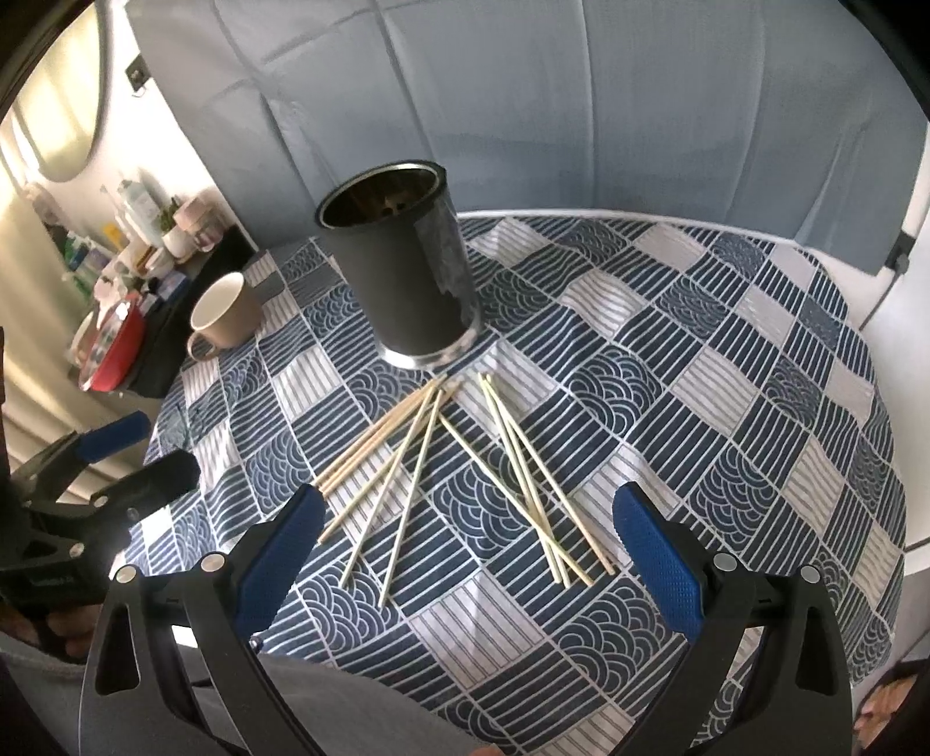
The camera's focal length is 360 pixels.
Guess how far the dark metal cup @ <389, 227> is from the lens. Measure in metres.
About 0.219 m.

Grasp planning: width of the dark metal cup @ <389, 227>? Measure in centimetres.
About 9.9 cm.

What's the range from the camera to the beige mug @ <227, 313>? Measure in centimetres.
About 37.2 cm.

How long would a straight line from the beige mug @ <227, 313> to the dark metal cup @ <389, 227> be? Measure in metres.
About 0.291 m.

